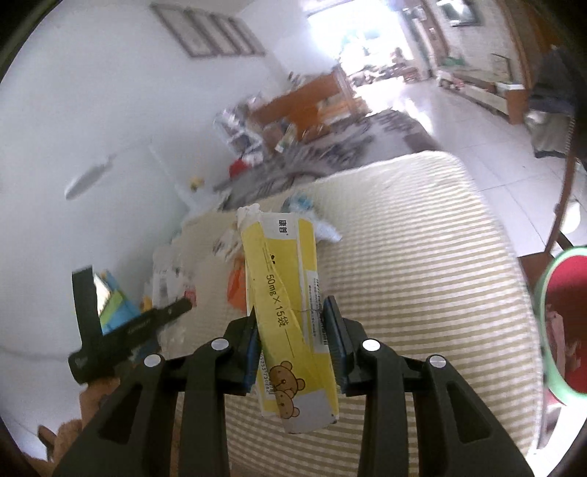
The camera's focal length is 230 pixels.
further back: the flattened yellow cardboard medicine box @ (x=290, y=305) or the spot at pixel (x=163, y=120): The spot at pixel (x=163, y=120).
proximity winner the spot at pixel (x=268, y=89) vs the spot at pixel (x=484, y=224): The spot at pixel (x=484, y=224).
depth at the spot at pixel (x=450, y=359): 5.9 in.
farther item, the spot at pixel (x=413, y=181) vs the spot at pixel (x=366, y=310): The spot at pixel (x=413, y=181).
the spot at pixel (x=360, y=321) camera depth: 9.1 in.
